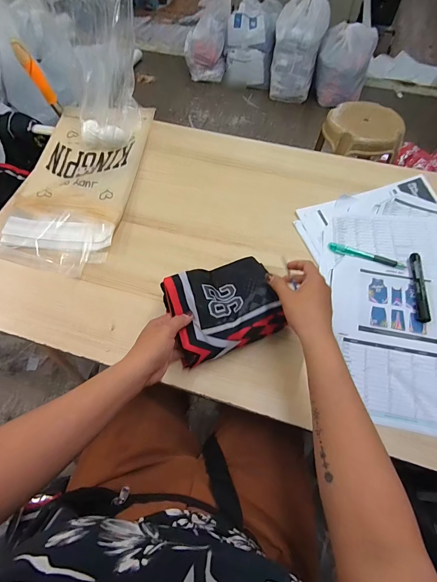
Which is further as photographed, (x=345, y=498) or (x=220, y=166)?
(x=220, y=166)

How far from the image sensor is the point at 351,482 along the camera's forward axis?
0.30 metres

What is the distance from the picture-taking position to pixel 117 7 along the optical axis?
612 millimetres

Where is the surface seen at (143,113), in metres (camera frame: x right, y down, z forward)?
(-0.181, -0.426, 0.781)

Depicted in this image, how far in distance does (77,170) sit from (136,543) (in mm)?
702

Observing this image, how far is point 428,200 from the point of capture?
0.64 metres

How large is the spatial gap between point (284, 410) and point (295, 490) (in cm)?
11.6

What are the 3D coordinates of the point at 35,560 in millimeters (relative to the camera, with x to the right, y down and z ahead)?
(-120, 176, 191)

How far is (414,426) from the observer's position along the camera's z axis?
423 millimetres

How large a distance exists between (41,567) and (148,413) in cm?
33.4

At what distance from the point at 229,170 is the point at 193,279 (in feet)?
1.18

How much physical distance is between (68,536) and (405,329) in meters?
0.51

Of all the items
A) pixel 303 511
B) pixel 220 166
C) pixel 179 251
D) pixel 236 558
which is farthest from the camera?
pixel 220 166

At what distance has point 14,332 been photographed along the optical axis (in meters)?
0.52

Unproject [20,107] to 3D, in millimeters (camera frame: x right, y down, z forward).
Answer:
(-1083, -994, 1770)

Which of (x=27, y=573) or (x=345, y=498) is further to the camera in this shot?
(x=345, y=498)

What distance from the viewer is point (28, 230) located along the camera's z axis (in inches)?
24.35

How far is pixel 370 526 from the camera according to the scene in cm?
26.8

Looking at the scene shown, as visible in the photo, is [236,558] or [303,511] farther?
[303,511]

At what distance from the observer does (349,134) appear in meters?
1.32

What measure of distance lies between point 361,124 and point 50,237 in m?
1.36

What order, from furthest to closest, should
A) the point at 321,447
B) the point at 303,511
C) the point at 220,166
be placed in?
the point at 220,166 > the point at 303,511 > the point at 321,447

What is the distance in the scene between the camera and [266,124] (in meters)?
2.12
